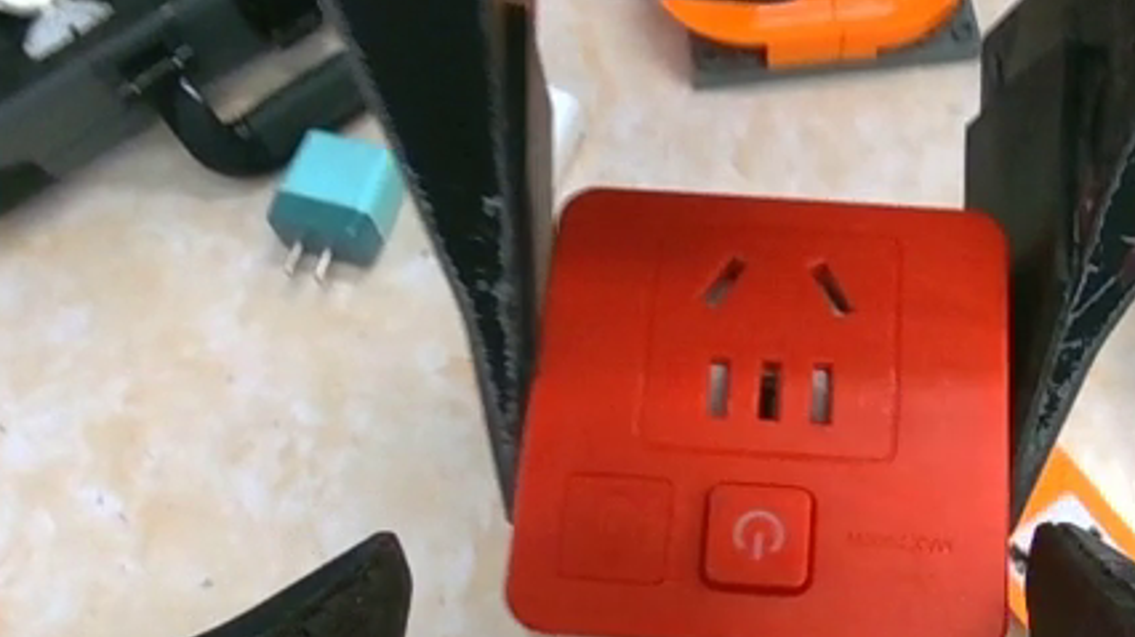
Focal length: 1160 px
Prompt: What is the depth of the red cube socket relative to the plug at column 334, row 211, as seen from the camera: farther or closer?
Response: closer

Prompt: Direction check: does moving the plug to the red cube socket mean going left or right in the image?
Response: right

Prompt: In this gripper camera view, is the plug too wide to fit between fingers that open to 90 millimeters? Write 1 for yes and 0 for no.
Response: 0

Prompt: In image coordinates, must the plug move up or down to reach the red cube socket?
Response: down

